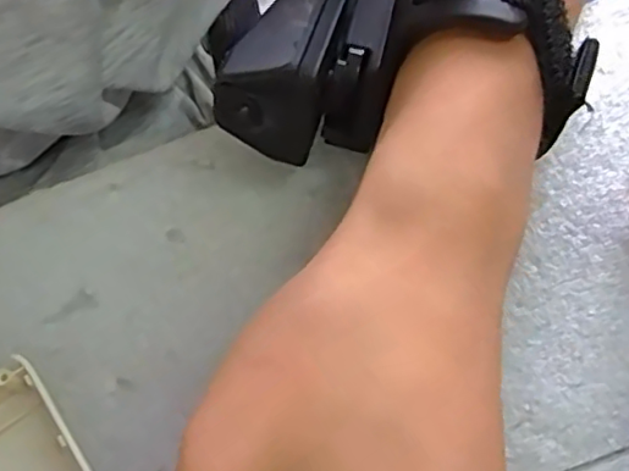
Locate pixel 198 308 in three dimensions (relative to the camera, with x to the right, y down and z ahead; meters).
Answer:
(-0.034, 0.022, 0.204)

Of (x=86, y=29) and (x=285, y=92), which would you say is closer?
(x=285, y=92)

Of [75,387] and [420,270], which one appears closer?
[420,270]

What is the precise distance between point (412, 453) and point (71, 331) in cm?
12.2

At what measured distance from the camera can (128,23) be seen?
256mm

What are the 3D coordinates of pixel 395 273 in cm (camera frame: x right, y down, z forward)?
(1.7, 0.8, 14.1)

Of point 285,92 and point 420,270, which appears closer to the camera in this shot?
point 420,270

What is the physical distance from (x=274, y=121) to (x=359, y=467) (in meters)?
0.10

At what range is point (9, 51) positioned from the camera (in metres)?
0.23

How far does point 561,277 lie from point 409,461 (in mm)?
99

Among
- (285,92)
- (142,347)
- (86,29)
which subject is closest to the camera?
(285,92)

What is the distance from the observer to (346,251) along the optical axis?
14.5 cm

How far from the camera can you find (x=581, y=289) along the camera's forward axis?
0.20 m

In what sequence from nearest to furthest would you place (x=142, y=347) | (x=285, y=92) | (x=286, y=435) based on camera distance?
1. (x=286, y=435)
2. (x=285, y=92)
3. (x=142, y=347)

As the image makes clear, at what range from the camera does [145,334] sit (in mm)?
204

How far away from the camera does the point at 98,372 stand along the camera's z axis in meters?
0.20

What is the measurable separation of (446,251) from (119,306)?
0.352ft

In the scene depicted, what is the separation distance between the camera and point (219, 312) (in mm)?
203

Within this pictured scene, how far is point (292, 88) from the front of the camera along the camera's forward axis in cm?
18.1

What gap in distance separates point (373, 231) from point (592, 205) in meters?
0.10

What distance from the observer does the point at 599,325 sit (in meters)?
0.20

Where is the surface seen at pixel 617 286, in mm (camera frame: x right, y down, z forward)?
(89, 15, 199)
